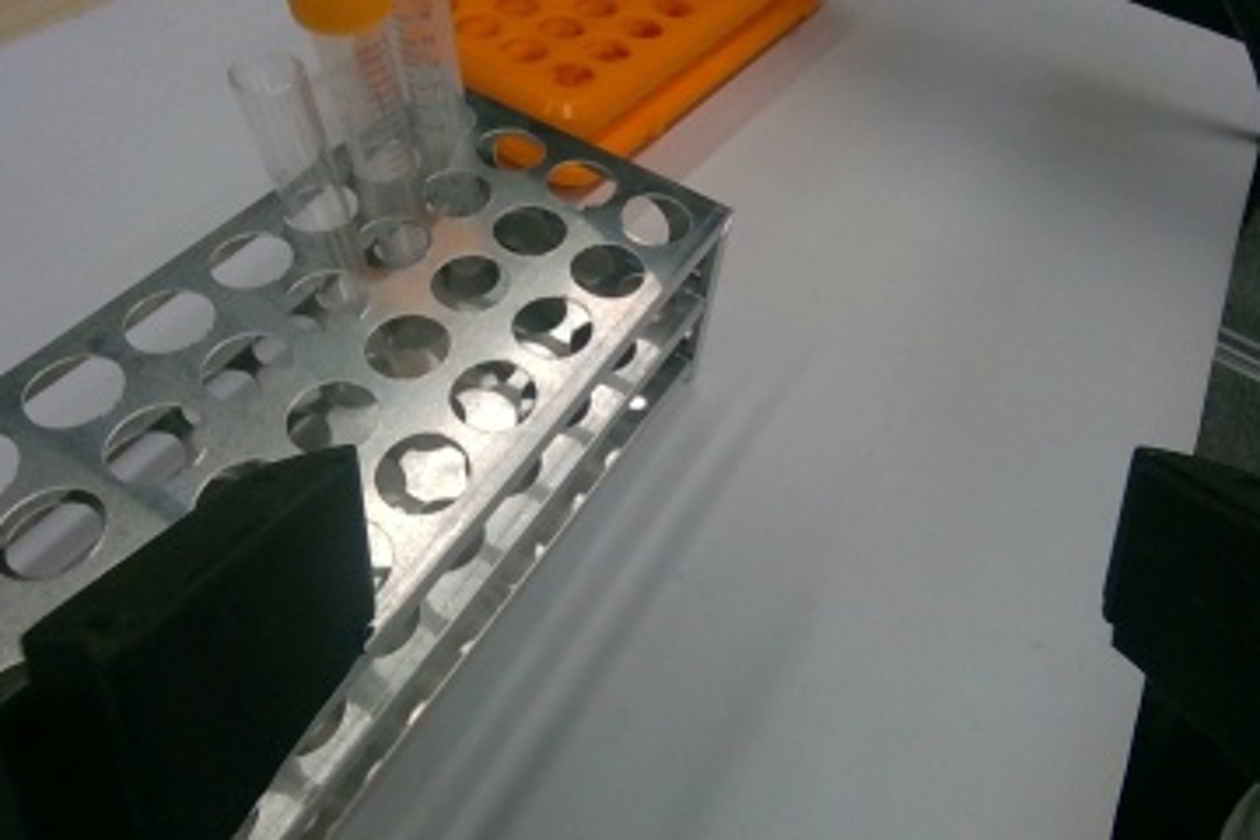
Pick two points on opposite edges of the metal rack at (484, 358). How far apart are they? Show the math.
Actual span ≈ 11.6 cm
Edge pixels: (129, 288), (515, 590)
Apparent span = √((515 − 129)² + (590 − 288)²) = 490 px
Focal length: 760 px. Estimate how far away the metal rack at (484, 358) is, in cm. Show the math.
Distance = focal length × actual span / apparent span = 760 × 11.6 / 490 = 18.0 cm
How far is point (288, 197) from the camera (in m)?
0.179
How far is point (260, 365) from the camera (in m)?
0.165
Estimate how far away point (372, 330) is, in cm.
17.2
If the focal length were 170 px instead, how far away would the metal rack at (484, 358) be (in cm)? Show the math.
Distance = focal length × actual span / apparent span = 170 × 11.6 / 490 = 4.0 cm
